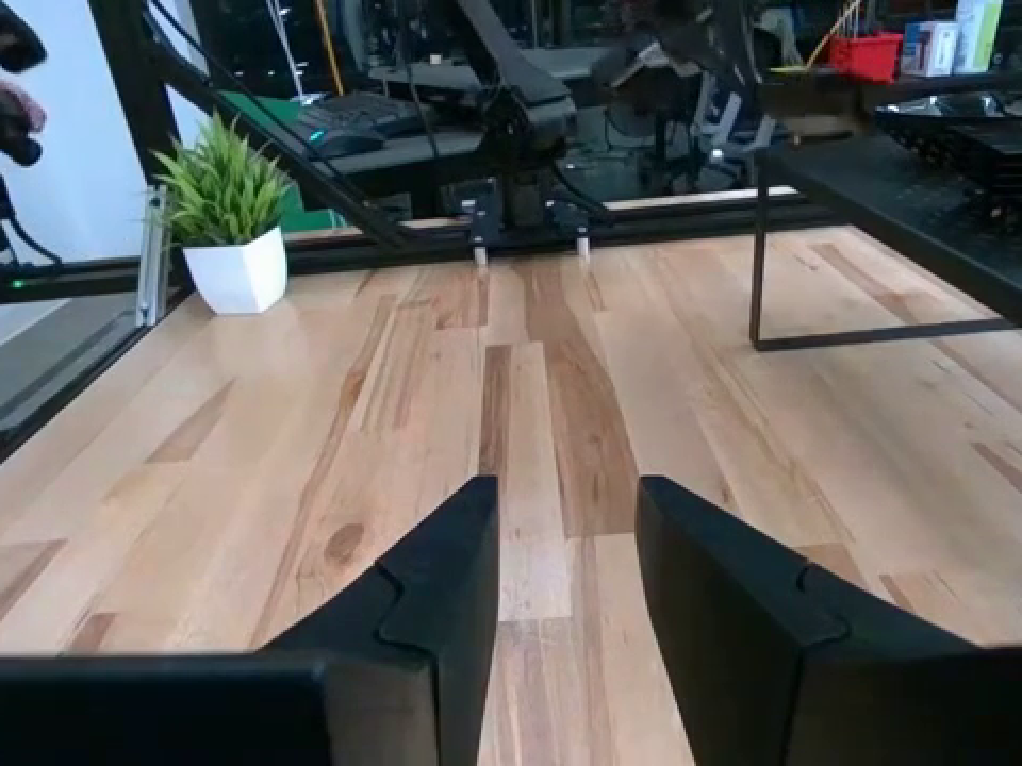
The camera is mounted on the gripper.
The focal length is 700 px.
- With the least rotation, the arm should get the white pot seen at column 239, row 275 off the edge of the image. Should the camera yaw left or right?
- right
- The white pot seen at column 239, row 275 should sit in the middle of the final image. Adding canvas is not allowed, only trimming: which side, right or left?
- right
